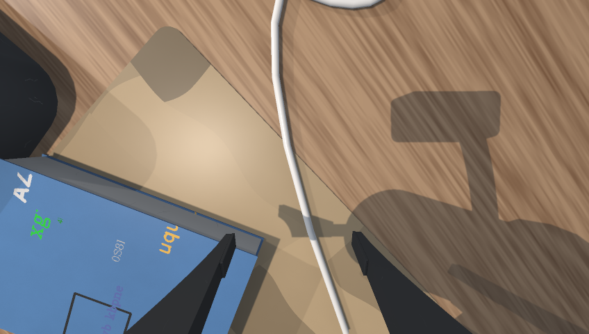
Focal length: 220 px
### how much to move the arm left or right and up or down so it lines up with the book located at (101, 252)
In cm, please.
Left 13.9 cm, then down 2.7 cm.

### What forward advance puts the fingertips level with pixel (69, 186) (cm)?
3.2 cm.

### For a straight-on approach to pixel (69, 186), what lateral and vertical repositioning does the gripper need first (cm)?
Left 15.6 cm, then up 2.0 cm.

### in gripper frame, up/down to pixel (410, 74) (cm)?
Up 9.5 cm.

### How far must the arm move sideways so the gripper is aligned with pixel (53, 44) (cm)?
Left 18.5 cm.

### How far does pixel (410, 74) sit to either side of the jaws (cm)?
Right 9.0 cm.

